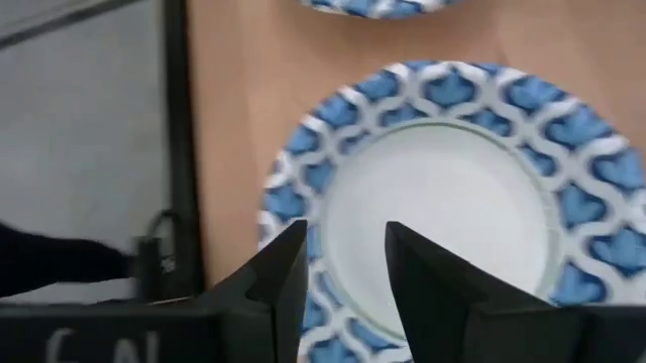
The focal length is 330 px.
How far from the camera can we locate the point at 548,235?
0.177m

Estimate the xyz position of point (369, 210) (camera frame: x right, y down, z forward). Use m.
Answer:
(0.031, 0.018, 0.209)

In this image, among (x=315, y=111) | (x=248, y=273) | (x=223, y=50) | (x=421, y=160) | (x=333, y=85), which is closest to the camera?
(x=248, y=273)

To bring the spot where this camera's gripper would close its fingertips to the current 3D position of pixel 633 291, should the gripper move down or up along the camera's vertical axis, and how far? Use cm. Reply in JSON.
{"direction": "down", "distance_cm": 2.9}

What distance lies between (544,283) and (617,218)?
0.166 ft

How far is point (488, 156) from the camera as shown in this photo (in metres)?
0.189

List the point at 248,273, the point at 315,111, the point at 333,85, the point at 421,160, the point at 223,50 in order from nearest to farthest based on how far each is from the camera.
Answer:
the point at 248,273
the point at 315,111
the point at 421,160
the point at 333,85
the point at 223,50

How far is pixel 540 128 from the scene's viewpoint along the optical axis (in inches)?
6.45

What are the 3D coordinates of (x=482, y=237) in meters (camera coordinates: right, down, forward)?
(0.094, 0.032, 0.189)

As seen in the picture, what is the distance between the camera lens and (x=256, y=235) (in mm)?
231

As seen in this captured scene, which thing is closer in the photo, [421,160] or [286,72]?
[421,160]

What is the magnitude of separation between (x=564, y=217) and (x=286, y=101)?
0.191 metres

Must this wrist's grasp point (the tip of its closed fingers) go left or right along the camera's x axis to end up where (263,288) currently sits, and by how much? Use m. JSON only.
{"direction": "left", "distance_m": 0.022}

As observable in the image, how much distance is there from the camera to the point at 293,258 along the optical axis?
0.247 feet

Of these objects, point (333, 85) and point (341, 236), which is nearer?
point (341, 236)

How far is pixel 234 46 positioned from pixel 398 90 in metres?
0.159

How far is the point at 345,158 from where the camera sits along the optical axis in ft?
0.650

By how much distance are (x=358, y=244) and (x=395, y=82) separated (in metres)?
0.099

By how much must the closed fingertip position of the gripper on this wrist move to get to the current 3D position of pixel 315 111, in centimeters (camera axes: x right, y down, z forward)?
(-1.4, -5.8, 7.2)

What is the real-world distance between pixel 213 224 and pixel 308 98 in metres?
0.117

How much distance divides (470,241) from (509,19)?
15.9cm

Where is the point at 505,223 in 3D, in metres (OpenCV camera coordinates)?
(0.105, 0.024, 0.186)

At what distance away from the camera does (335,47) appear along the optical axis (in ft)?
0.820

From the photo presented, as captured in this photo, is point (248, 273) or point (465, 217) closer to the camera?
point (248, 273)

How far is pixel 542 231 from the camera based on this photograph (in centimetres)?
18.0

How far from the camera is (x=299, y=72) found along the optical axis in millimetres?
252

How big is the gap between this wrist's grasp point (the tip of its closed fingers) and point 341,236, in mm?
97
